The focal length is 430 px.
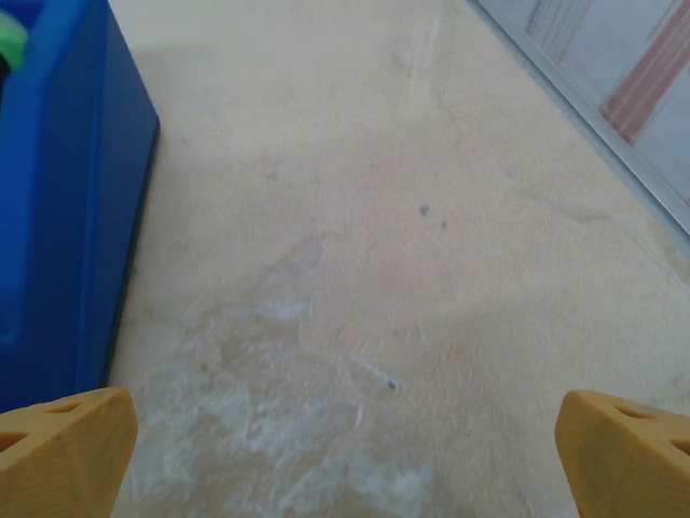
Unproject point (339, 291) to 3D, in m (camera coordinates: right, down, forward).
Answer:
(-0.001, 0.014, 0.165)

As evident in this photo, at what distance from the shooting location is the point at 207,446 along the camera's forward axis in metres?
0.134

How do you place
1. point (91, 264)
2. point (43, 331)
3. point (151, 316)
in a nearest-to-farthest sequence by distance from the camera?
1. point (43, 331)
2. point (91, 264)
3. point (151, 316)

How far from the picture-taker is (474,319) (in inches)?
6.39

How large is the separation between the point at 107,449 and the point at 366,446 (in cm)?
7.8

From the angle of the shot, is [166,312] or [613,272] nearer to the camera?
[166,312]

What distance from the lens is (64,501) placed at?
7.4 cm

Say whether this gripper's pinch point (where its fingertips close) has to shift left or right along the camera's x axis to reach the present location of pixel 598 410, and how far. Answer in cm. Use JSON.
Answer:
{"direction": "right", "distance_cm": 4.8}

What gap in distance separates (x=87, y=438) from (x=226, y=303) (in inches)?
3.24

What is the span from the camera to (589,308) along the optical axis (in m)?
0.167

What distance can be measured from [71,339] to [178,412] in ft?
0.131

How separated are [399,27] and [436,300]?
0.191 metres

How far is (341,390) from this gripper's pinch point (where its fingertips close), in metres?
0.053

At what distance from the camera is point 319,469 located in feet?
0.433

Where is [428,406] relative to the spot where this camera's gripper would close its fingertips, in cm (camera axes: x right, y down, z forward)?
(2.9, 1.7, 5.0)

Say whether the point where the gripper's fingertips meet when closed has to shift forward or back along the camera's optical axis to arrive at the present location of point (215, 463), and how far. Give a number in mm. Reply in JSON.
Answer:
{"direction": "forward", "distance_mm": 37}

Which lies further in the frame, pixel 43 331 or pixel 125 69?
pixel 125 69

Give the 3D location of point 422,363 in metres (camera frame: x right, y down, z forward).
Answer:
(0.029, 0.038, 0.152)

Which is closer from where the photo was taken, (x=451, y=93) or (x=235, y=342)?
(x=235, y=342)

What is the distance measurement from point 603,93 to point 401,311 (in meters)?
0.248

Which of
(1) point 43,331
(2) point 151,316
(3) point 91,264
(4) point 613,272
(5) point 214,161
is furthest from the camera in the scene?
(5) point 214,161

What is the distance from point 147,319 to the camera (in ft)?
0.507

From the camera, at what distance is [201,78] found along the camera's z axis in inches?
9.07

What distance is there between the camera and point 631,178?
21.1cm

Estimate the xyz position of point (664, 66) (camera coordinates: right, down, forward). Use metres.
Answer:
(0.194, -0.114, 0.254)

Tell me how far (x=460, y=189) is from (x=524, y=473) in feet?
0.388

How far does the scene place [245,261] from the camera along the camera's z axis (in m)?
0.170
